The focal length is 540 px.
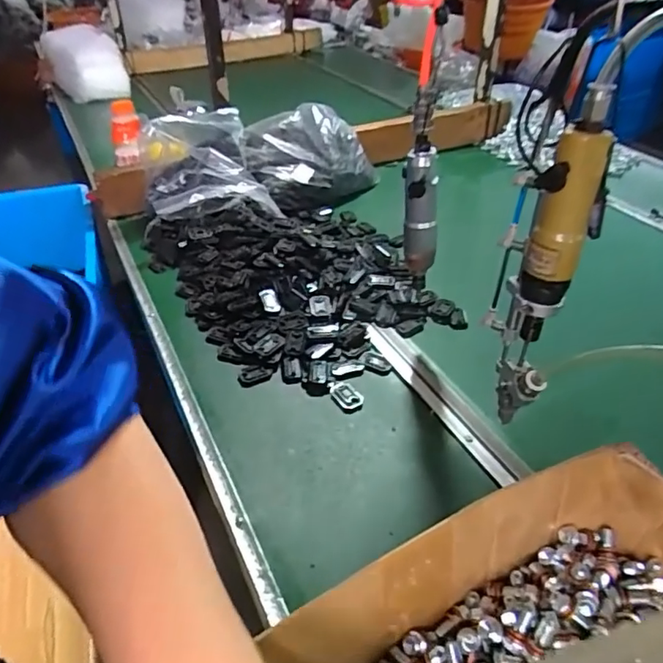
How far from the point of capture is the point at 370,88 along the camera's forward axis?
1788 mm

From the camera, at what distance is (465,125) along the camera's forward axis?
1279 millimetres

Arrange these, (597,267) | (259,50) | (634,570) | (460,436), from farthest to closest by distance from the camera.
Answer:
1. (259,50)
2. (597,267)
3. (460,436)
4. (634,570)

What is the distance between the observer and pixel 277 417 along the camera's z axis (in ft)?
2.10

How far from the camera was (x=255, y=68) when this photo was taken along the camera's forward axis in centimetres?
201.1

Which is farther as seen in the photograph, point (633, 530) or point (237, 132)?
point (237, 132)

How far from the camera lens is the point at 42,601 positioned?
0.81 meters

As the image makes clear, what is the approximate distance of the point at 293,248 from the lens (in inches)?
33.07

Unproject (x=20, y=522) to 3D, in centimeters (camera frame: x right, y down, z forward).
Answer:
(-13.7, 8.4, 23.7)

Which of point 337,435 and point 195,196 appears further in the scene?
point 195,196

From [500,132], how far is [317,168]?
53.2cm

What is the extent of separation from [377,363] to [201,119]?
60.8 centimetres

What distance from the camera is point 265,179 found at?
39.52 inches

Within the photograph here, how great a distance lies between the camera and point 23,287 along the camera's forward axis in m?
0.23

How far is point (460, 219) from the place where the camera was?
1.14 metres

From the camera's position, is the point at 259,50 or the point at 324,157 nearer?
the point at 324,157

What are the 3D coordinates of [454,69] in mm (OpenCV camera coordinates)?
(359, -764, 1568)

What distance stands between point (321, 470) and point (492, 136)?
104.4 cm

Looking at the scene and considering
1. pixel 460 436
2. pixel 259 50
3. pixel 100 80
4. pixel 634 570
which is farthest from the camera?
pixel 259 50

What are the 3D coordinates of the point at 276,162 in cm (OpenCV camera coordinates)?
(-10.5, -32.2, 102.8)

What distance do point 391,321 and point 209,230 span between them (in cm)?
35.4

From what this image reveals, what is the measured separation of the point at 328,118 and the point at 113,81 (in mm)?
978

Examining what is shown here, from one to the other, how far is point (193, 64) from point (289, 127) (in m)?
1.12
